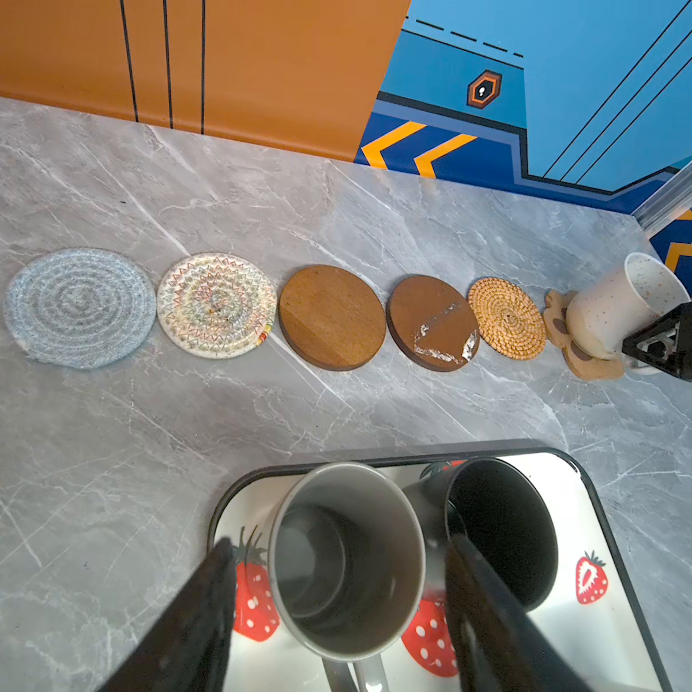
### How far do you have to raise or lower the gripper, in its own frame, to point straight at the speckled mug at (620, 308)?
The TCP, moving up or down in the gripper's frame to center on the speckled mug at (620, 308), needs to go 2.8 in down.

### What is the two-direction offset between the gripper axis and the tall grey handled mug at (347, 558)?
The gripper should go 0.2 in right and 6.8 in down.

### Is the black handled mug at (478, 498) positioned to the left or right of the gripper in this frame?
Easy: right.

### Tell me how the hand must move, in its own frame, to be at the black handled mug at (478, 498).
In the end effector's own frame, reaching the black handled mug at (478, 498) takes a move of 4.2 in right, 5.8 in down and 6.0 in forward.

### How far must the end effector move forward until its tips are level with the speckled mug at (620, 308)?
Around 12.7 in forward.

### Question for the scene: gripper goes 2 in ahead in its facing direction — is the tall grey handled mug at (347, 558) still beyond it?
yep

